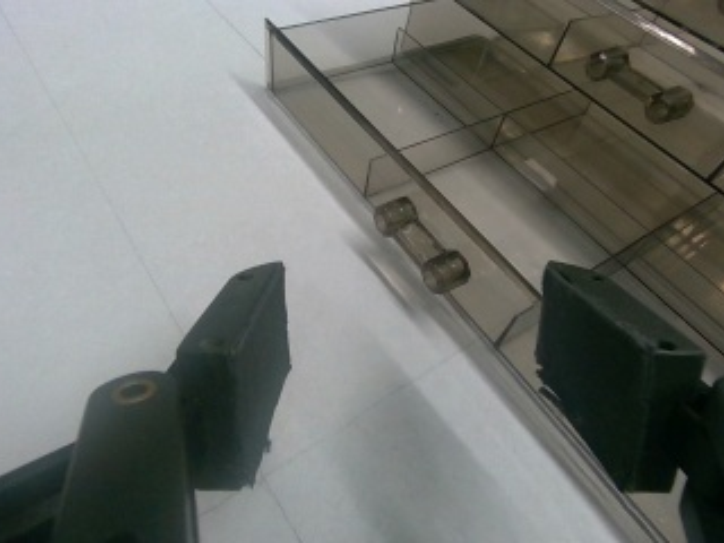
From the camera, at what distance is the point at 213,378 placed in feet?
0.22

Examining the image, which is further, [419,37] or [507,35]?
[419,37]

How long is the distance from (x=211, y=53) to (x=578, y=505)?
0.23 metres

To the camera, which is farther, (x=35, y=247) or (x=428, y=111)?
(x=428, y=111)

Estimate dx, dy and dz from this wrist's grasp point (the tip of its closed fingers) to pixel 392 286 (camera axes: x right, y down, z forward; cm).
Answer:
(-0.1, -0.2, 4.8)

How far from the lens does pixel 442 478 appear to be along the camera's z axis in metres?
0.12

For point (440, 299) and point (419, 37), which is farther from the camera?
point (419, 37)

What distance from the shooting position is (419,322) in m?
0.15

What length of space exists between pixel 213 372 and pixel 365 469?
72 mm

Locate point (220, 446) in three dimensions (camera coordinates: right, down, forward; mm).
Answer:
(-20, 25, 69)

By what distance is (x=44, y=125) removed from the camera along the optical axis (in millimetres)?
183

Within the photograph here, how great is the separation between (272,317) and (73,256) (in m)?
0.10

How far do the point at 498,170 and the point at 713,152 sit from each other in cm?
7.5

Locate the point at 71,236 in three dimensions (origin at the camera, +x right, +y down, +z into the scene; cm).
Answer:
(-9.1, -1.1, 15.5)

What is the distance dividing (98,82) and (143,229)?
8.6cm

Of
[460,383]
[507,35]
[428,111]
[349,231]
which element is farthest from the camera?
[428,111]

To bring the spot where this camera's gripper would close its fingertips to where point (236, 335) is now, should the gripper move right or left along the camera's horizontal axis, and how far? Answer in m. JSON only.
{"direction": "left", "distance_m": 0.028}

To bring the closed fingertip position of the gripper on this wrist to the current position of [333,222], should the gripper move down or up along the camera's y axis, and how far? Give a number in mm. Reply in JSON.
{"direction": "up", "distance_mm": 23}

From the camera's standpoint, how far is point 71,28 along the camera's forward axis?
0.23m

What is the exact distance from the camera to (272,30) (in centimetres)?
19.0

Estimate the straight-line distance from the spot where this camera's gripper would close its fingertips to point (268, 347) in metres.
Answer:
0.04

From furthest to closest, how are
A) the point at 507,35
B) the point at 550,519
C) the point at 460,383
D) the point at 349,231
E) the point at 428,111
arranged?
the point at 428,111, the point at 507,35, the point at 349,231, the point at 460,383, the point at 550,519

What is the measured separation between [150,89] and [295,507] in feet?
0.57

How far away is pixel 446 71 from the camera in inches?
9.14

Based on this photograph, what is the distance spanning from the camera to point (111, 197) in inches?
6.56

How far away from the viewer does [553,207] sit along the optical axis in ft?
0.64

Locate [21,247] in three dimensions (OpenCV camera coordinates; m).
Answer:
(-0.103, -0.007, 0.150)
